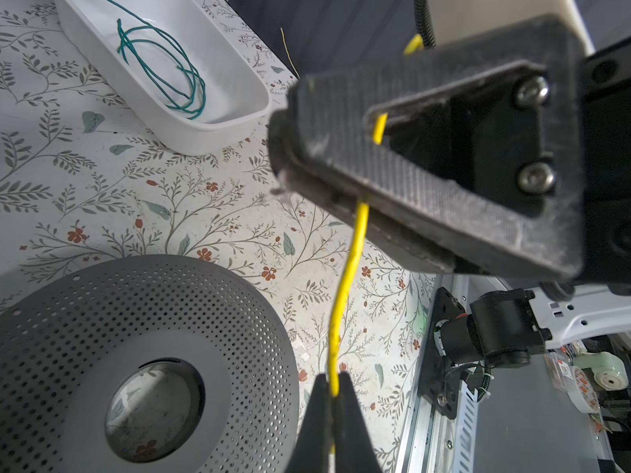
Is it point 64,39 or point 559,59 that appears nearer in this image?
point 559,59

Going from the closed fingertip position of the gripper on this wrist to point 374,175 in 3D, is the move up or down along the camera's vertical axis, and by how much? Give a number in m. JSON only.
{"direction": "up", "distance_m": 0.063}

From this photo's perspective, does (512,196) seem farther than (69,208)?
No

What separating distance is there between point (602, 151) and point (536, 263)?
3.9cm

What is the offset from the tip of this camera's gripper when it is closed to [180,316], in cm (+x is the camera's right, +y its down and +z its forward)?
(-10.5, 0.5, 11.1)

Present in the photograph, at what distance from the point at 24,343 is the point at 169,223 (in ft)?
0.510

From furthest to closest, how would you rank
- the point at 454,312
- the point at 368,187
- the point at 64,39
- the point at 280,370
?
1. the point at 454,312
2. the point at 64,39
3. the point at 280,370
4. the point at 368,187

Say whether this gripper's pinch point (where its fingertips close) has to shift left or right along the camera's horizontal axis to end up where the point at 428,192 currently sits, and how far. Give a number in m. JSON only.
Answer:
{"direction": "right", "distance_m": 0.020}

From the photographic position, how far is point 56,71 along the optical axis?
31.1cm

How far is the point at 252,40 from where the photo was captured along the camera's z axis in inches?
21.25

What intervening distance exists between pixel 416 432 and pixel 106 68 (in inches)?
21.58

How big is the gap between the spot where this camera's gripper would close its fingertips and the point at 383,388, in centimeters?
29.5

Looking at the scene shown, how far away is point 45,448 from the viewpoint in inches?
5.81

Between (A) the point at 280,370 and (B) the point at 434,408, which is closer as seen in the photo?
(A) the point at 280,370

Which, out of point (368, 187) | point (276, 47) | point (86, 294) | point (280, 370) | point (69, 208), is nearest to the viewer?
point (368, 187)

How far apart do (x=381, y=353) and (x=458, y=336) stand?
126mm

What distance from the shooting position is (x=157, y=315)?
0.649 feet

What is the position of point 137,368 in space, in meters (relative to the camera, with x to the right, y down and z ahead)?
(-0.116, 0.081, 0.182)

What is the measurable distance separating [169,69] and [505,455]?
0.736 m

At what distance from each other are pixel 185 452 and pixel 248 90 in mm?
403

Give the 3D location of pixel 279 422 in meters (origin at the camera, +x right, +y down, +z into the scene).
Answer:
(-0.027, 0.133, 0.205)

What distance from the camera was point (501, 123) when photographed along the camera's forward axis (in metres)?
0.070

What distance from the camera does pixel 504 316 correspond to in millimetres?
329

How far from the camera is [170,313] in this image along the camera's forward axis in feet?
0.663

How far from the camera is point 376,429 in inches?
12.31

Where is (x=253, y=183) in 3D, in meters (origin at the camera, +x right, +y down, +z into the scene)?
(-0.086, -0.070, 0.382)

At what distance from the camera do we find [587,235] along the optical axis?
6.6cm
